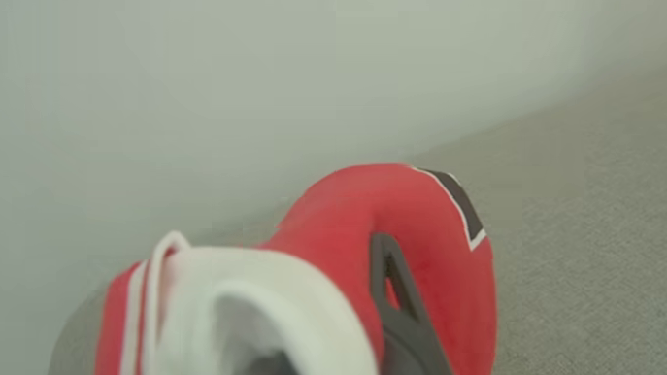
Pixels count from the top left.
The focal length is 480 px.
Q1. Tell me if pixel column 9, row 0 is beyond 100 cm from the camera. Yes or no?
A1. no

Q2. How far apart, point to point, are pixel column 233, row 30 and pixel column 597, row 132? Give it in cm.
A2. 39.7 cm

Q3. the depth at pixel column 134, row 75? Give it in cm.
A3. 55.6 cm

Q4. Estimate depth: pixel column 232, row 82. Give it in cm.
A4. 60.4 cm

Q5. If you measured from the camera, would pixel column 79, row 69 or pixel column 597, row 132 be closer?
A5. pixel column 597, row 132

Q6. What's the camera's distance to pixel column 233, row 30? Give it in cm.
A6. 57.8 cm

